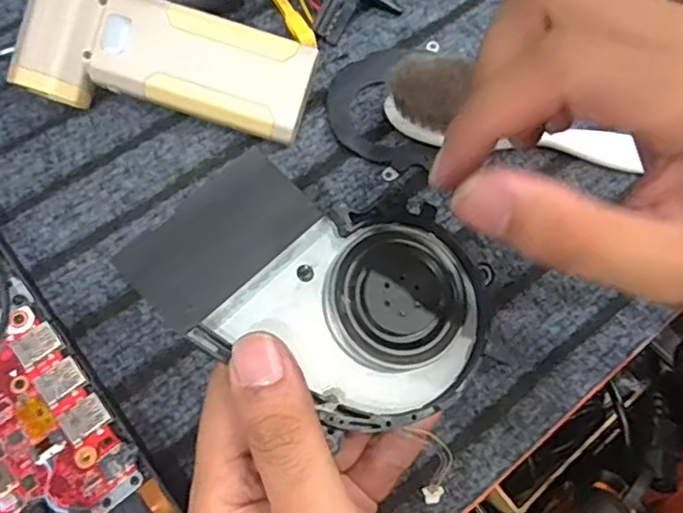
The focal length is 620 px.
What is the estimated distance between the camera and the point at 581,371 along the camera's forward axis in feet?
0.919

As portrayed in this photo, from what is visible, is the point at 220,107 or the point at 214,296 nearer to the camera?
the point at 214,296

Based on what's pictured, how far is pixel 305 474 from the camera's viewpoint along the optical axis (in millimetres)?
168

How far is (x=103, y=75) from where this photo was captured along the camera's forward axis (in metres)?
0.295

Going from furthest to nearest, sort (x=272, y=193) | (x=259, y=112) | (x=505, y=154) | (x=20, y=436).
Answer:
(x=259, y=112), (x=20, y=436), (x=272, y=193), (x=505, y=154)

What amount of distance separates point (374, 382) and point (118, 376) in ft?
0.405

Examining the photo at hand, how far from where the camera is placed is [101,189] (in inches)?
11.94

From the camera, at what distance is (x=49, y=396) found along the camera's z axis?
0.802 ft

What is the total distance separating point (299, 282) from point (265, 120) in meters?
0.117

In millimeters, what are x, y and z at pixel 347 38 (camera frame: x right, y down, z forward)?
(3, -122, 346)

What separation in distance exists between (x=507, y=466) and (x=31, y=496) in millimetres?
189

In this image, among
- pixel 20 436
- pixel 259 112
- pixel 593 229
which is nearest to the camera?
pixel 593 229

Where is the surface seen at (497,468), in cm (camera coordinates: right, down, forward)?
(6.6, 9.0, 26.2)

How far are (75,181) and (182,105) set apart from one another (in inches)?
2.58

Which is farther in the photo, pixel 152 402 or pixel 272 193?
pixel 152 402

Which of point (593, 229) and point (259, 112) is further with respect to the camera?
point (259, 112)

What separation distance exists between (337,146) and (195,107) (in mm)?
73

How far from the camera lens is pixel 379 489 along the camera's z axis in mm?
217

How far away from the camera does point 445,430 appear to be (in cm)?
26.5

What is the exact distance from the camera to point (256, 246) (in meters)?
0.211

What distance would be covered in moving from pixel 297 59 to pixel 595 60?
170mm

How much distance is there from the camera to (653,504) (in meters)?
0.358

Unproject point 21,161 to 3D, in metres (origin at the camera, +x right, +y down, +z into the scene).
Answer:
(-0.160, -0.047, 0.307)
